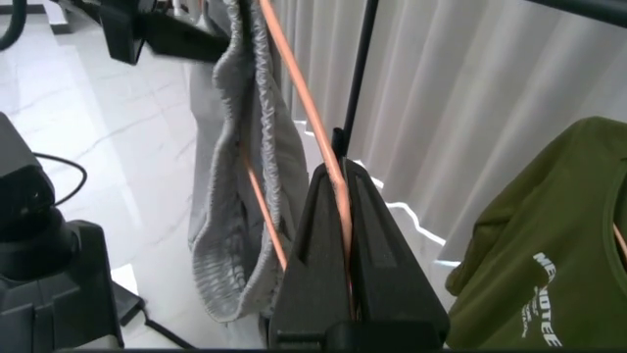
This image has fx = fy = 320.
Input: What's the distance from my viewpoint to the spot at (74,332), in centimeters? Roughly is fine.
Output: 38 cm.
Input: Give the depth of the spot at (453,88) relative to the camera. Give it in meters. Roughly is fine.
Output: 1.21 m.
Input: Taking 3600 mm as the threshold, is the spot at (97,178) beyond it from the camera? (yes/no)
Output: No.
